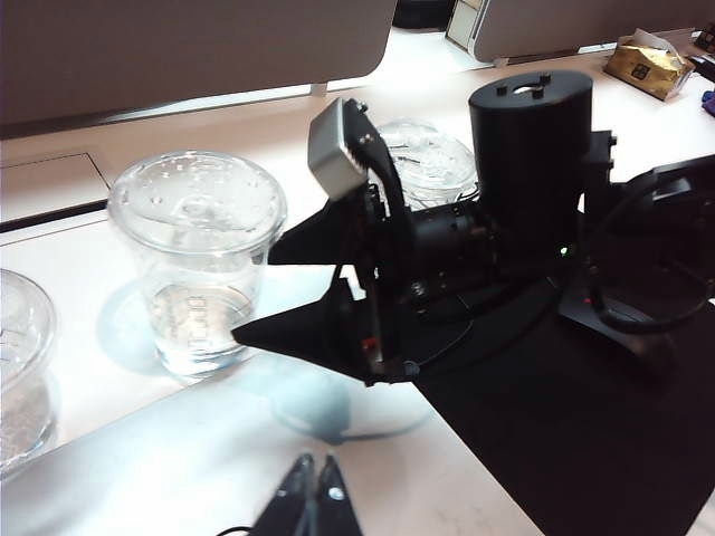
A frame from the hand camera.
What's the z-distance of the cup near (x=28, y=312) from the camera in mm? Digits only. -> 254
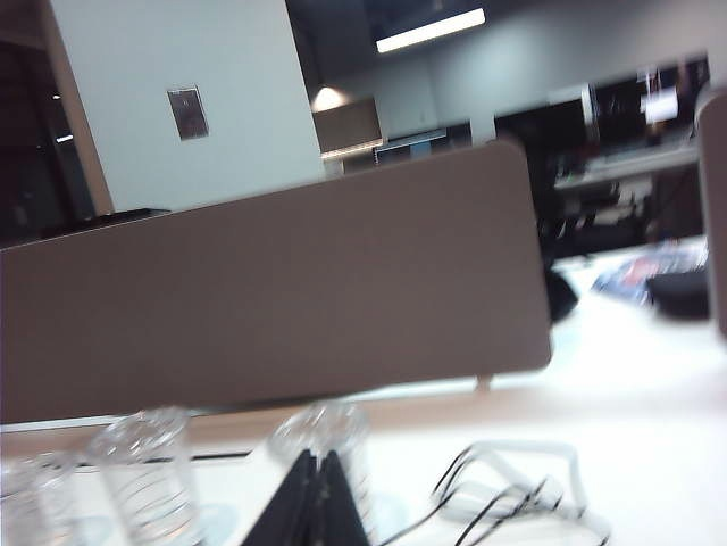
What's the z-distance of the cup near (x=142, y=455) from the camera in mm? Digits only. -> 460
